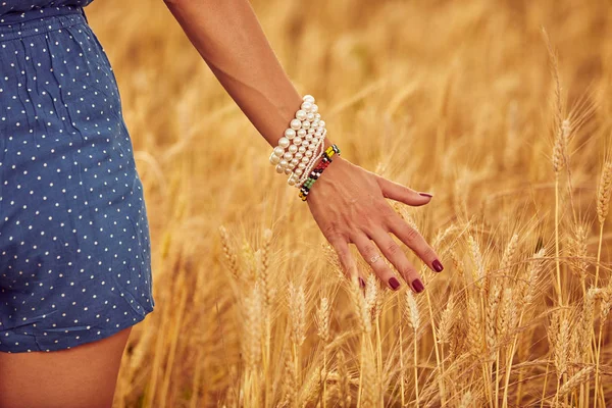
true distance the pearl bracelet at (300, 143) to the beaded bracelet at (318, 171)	37 mm
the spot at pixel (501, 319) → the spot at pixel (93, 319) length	461 mm
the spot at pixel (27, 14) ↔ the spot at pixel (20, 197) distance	176 mm
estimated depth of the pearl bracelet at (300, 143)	1097 mm
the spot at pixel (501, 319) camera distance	1166 mm
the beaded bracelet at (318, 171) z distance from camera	1091 mm
